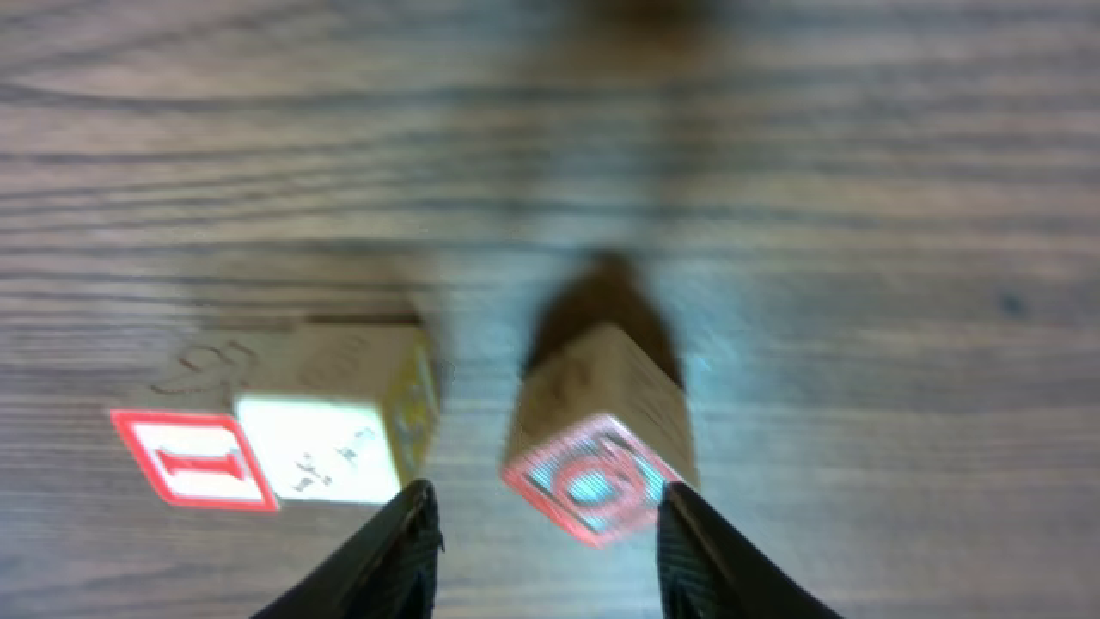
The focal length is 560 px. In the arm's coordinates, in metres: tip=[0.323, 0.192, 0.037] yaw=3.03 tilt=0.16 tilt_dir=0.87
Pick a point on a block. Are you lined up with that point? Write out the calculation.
Block: at (602, 446)
Spot straight below the gripper: (552, 436)
Offset right in the picture ≈ 0.010 m
Offset up in the picture ≈ 0.000 m
Picture right, in the arm's axes = (cos(yaw), sin(yaw)) = (cos(3.03), sin(3.03)) = (-0.994, 0.111)
Picture up, in the arm's axes = (-sin(yaw), cos(yaw)) = (-0.111, -0.994)
Move = offset right × picture right + offset up × picture up = 0.010 × (-0.994, 0.111) + 0.000 × (-0.111, -0.994) = (-0.010, 0.001) m
Goal = tip + move = (0.323, 0.192) + (-0.010, 0.001) = (0.313, 0.193) m
Distance to move = √((-0.010)² + 0.001²) = 0.010 m
Lined up (within 0.02 m)? 0.010 < 0.02, so yes
